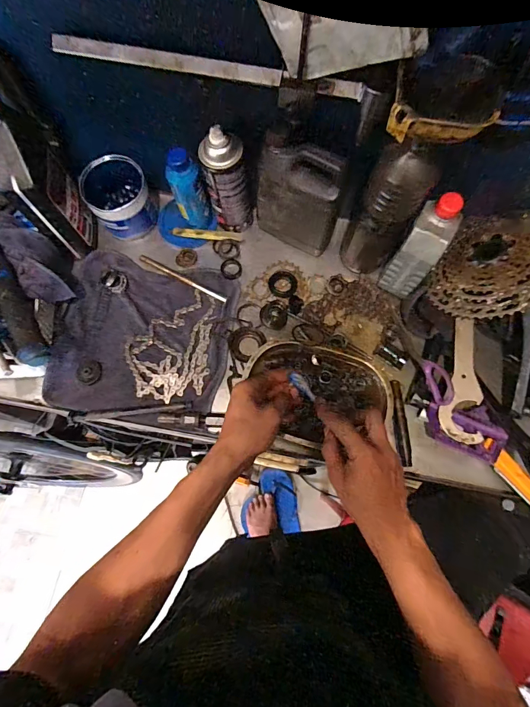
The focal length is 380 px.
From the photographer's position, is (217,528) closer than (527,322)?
No

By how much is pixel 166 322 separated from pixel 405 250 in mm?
380

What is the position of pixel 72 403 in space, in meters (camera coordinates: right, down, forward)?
(-0.294, 0.076, 0.575)

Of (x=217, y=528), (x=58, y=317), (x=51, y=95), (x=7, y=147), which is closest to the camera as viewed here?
(x=7, y=147)

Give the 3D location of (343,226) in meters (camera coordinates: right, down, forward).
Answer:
(0.132, -0.214, 0.636)

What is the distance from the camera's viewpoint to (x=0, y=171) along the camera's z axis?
47.7 centimetres

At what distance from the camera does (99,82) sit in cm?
49.8

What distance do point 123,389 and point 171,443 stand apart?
0.873ft

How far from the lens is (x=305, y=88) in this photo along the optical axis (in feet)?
1.435

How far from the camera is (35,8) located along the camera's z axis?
0.420 metres

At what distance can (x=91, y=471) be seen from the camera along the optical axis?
118.4 cm

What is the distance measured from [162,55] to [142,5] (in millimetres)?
47

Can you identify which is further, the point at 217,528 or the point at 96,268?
the point at 217,528

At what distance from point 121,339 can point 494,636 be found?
1.030 m

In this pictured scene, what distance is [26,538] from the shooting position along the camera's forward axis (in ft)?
4.239

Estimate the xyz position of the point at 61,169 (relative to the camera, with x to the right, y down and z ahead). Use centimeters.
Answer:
(-29.8, -27.0, 55.5)

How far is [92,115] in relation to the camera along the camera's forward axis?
53.7 centimetres

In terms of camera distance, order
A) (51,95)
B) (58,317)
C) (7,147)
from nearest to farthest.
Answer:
(7,147)
(51,95)
(58,317)

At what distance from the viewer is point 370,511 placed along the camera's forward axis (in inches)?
15.88

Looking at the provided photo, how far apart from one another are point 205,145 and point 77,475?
41.69 inches

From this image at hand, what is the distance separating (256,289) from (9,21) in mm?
447

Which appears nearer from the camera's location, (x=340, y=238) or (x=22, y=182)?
(x=22, y=182)

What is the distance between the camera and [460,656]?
1.094ft
